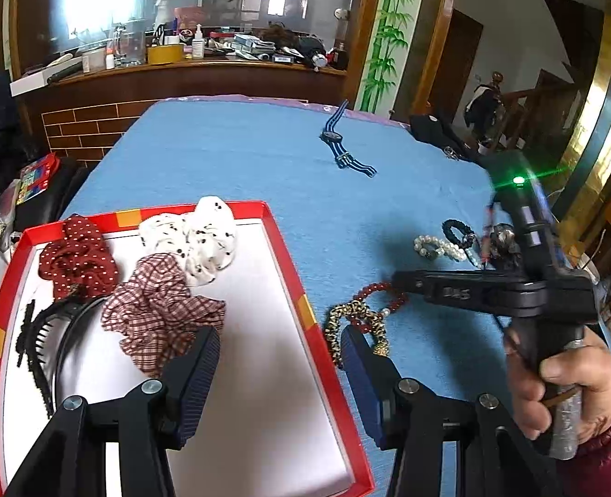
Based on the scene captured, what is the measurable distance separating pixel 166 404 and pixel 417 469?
69mm

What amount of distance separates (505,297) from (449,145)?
2.152ft

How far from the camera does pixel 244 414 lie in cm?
16.1

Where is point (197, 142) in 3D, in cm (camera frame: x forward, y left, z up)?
(41.8, 17.4, 17.6)

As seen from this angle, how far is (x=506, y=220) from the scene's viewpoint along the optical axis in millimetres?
459

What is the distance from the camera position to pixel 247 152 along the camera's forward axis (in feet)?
1.369

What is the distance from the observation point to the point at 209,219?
22.1cm

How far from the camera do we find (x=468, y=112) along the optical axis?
238.9 centimetres

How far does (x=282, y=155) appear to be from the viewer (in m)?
0.429

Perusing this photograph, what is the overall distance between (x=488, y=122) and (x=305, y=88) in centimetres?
269.0

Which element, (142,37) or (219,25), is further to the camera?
(219,25)

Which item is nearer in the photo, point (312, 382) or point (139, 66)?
point (312, 382)

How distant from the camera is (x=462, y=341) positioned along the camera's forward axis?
0.794 ft

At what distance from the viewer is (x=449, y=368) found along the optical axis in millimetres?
218

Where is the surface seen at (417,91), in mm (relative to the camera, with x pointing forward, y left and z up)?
(811, -395, 540)

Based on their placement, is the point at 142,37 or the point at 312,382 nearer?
the point at 312,382

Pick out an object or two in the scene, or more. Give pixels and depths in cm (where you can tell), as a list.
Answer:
- leopard scrunchie (353,319)
- plaid scrunchie (160,305): 17.0 cm
- red bead bracelet (376,300)
- black headband (40,346)
- striped watch (331,137): 49.8 cm
- cluttered wooden counter (201,71): 64.2 cm

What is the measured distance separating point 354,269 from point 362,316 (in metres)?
0.061
